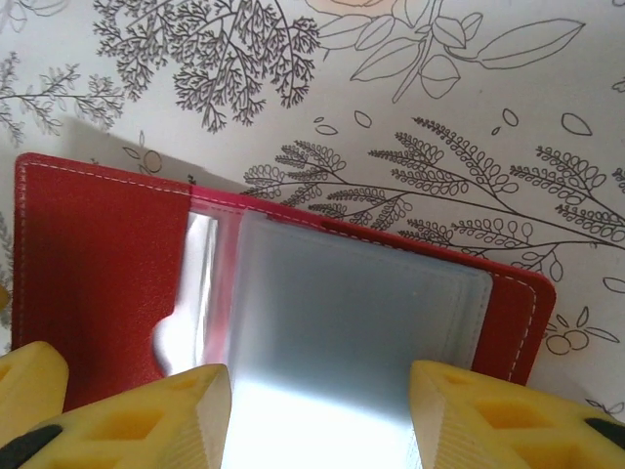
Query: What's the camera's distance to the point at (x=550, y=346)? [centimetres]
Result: 9.1
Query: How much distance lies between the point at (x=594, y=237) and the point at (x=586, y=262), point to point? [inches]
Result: 0.2
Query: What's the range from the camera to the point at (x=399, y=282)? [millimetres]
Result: 93
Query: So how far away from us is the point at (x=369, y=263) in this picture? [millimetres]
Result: 94
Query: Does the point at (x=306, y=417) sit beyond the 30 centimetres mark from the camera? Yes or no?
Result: No
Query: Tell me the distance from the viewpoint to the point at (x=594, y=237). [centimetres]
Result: 8.4
